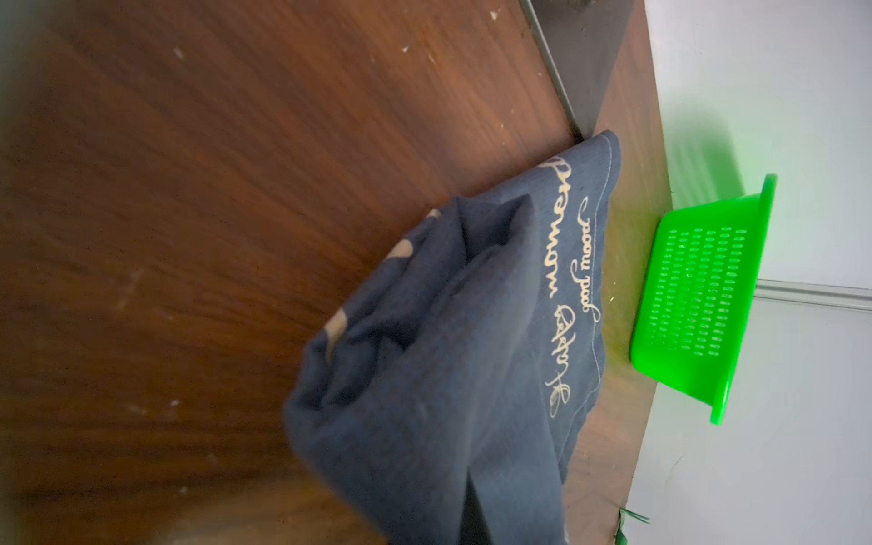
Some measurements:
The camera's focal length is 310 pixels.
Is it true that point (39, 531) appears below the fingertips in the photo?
Yes.

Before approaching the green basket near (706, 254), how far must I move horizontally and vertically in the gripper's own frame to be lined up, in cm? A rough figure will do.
31 cm right, 4 cm down.

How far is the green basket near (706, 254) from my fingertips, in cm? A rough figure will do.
40 cm.

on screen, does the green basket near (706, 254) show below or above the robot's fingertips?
Above.

